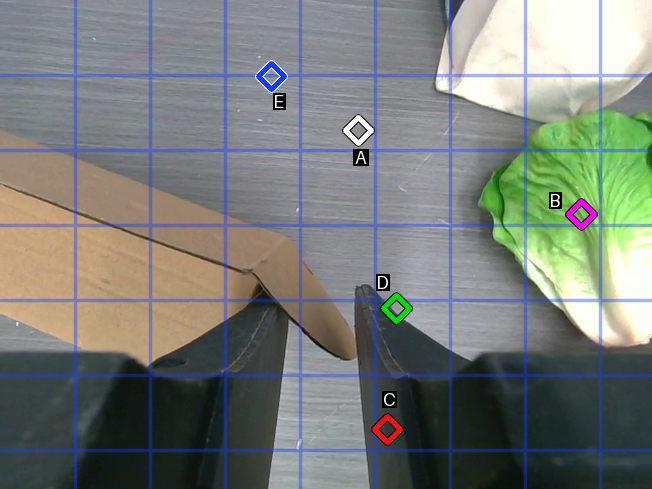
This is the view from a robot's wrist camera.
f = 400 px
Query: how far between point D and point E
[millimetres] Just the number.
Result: 240
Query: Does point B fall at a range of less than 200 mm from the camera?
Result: no
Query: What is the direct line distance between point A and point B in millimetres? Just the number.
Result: 193
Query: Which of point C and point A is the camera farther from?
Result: point A
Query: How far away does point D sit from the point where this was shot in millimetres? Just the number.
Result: 342
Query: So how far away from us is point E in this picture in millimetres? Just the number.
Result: 371
